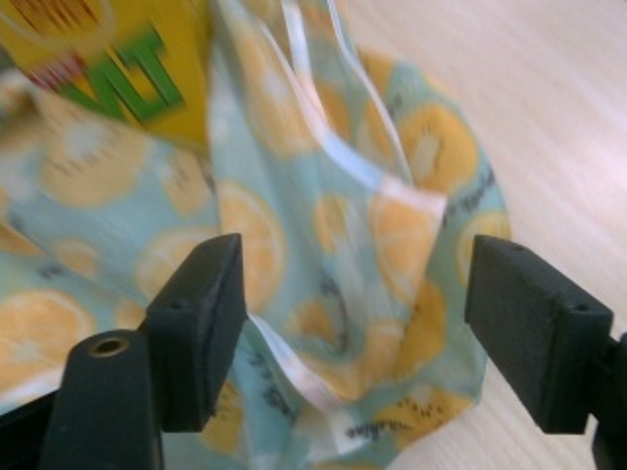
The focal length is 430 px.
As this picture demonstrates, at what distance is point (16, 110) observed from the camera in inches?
7.32

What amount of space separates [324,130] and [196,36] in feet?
0.182

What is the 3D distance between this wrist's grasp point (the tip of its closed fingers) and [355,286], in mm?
23

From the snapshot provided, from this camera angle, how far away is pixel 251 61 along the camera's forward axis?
0.147 metres

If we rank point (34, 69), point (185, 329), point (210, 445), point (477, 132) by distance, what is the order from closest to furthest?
1. point (185, 329)
2. point (210, 445)
3. point (34, 69)
4. point (477, 132)

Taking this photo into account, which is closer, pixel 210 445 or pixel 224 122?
pixel 210 445

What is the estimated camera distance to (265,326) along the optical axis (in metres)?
0.121

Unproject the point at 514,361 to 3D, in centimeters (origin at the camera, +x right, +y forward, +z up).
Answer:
(3.9, 8.2, -2.5)

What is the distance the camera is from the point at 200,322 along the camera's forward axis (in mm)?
69

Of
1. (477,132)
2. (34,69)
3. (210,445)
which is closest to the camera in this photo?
(210,445)

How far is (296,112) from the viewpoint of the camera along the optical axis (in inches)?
5.70

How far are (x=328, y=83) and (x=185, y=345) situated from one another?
128 mm

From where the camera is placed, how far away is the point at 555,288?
0.075 m

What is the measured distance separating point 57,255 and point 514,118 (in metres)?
0.240

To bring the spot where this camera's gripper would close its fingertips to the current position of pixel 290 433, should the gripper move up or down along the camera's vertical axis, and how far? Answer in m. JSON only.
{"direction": "down", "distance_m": 0.050}

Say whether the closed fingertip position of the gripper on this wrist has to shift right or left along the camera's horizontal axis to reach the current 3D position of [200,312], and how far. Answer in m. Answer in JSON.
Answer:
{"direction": "left", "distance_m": 0.028}

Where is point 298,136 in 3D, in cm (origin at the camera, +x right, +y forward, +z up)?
(-0.5, 14.2, 3.3)

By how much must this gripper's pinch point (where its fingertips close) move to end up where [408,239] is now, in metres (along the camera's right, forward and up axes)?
(0.020, 0.020, 0.005)

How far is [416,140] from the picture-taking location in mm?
174

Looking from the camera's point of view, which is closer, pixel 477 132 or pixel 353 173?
pixel 353 173

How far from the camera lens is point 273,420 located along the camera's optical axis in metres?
0.119

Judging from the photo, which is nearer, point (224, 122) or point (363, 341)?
point (363, 341)

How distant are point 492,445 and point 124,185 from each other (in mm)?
171

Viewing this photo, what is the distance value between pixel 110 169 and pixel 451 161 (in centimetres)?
12.9

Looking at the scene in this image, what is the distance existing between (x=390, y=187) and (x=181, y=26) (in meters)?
0.088

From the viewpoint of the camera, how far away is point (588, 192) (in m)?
0.221

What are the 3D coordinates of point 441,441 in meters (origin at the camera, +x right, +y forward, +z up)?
(0.050, 0.164, -0.080)
